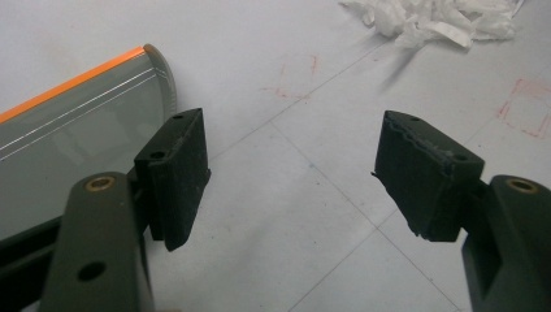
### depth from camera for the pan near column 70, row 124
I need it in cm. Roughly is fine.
Somewhere near 19cm.

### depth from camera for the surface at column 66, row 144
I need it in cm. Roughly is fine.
Somewhere near 18cm.

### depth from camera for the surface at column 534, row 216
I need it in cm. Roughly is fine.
Somewhere near 6cm.

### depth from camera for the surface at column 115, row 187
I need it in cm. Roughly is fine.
Somewhere near 7cm.

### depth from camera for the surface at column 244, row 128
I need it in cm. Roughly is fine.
Somewhere near 19cm.

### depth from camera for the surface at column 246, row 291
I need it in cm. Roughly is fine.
Somewhere near 14cm.

